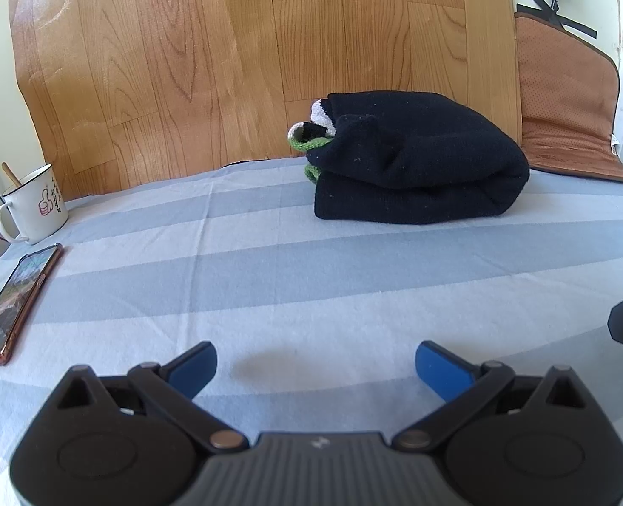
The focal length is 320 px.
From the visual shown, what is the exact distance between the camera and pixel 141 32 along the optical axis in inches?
11.30

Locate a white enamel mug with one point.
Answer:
(34, 204)

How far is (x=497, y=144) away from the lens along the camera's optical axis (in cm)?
19.8

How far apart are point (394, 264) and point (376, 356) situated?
2.78 inches

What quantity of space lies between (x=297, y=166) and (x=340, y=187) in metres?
0.146

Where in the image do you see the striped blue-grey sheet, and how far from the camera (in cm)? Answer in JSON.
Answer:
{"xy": [270, 276], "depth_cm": 20.1}

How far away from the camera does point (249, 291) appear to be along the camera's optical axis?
0.631 ft

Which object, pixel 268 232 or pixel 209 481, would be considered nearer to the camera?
pixel 209 481

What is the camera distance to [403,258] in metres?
0.203

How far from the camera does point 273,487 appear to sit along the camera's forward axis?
43 mm

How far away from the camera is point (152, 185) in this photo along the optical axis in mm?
383

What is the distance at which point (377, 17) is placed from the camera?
311mm

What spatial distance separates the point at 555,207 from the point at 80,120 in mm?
601

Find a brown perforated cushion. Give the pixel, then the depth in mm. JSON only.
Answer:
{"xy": [567, 119], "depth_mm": 375}

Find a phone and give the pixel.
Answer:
[15,302]

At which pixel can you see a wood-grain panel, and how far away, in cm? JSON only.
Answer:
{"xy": [227, 64], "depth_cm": 33.6}

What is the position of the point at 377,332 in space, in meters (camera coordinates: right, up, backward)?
(0.034, -0.041, -0.159)

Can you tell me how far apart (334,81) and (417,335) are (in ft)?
1.096

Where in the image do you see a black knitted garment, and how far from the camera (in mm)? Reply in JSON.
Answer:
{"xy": [419, 166], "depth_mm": 202}

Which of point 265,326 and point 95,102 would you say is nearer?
point 265,326

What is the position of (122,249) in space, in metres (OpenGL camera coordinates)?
(-0.171, 0.005, -0.251)

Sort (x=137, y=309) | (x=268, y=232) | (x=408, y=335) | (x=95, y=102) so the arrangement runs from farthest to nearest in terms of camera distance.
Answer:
(x=95, y=102) > (x=268, y=232) > (x=137, y=309) > (x=408, y=335)

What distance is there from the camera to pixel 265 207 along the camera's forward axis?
27.7cm
